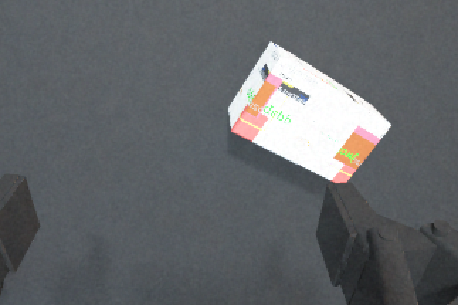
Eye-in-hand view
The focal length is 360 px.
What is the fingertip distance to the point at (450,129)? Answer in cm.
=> About 19.3 centimetres
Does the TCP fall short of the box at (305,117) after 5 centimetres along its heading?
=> Yes
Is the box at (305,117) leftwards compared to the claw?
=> No
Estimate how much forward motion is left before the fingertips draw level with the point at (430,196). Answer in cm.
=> About 10.0 centimetres
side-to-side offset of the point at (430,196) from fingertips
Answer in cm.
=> 16.5 centimetres to the right
